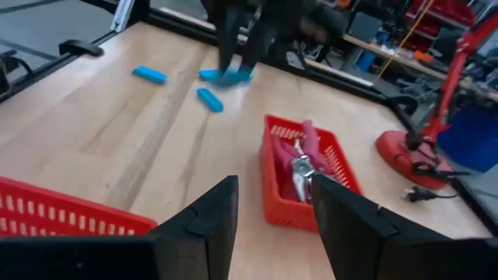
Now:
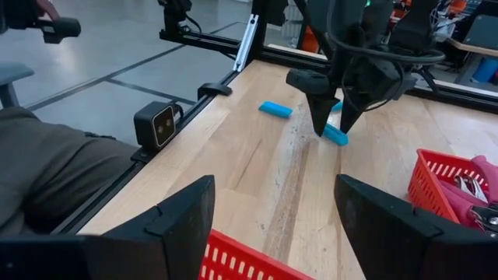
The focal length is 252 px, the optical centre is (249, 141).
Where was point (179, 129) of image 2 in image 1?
[21, 87]
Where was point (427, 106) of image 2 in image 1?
[299, 82]
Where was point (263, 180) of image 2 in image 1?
[119, 142]
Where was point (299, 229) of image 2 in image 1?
[148, 186]
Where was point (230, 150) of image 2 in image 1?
[87, 112]
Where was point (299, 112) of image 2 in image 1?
[177, 79]
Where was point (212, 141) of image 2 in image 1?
[65, 103]
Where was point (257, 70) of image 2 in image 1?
[141, 33]
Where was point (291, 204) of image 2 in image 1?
[145, 164]
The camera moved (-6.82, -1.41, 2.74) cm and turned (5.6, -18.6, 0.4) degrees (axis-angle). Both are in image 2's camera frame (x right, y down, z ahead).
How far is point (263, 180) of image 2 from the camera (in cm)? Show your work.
In image 1: (119, 142)
Lens distortion: small
Without the rotation = (119, 142) rotated by (-5.6, 18.6, -0.4) degrees = (210, 166)
Disparity in x = 210 - 263 = -53 px
Pixels from centre = 210 - 249 = -39 px
Depth = (focal length * move right - pixels from centre * move ahead) / disparity = (252 * (-6.82) - (-39) * 2.74) / (-53) = (-1718.64 - (-106.86)) / (-53) = -1611.78 / (-53) = 30.4 cm
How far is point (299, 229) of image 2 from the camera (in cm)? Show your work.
In image 1: (148, 186)
Lens distortion: small
Without the rotation = (148, 186) rotated by (-5.6, 18.6, -0.4) degrees = (234, 208)
Disparity in x = 234 - 299 = -65 px
Pixels from centre = 234 - 249 = -15 px
Depth = (focal length * move right - pixels from centre * move ahead) / disparity = (252 * (-6.82) - (-15) * 2.74) / (-65) = (-1718.64 - (-41.1)) / (-65) = -1677.54 / (-65) = 25.8 cm
